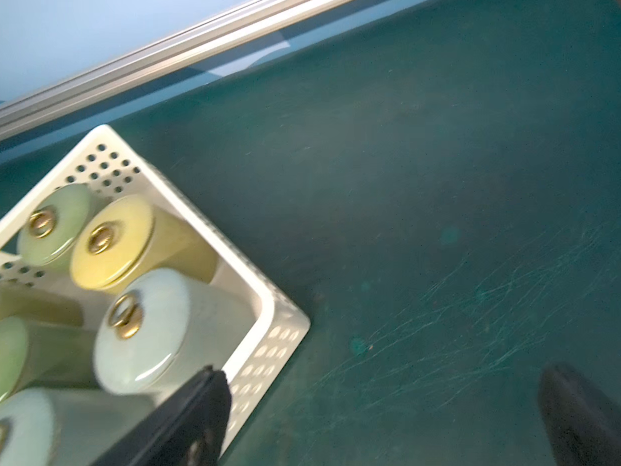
* **the basket at <271, 358> depth estimate (m):** 0.28
* **the surface at <103, 0> behind the surface at <463, 38> (depth) (m):** 0.08
* **measured depth of the surface at <424, 414> (m):** 0.25
* **depth reading for the surface at <438, 397> (m):** 0.25
* **depth to the surface at <552, 177> (m):** 0.27
* **the surface at <479, 176> depth (from camera) (m):** 0.30
* **point-to-point distance the surface at <463, 38>–the basket at <271, 358> (m):** 0.38
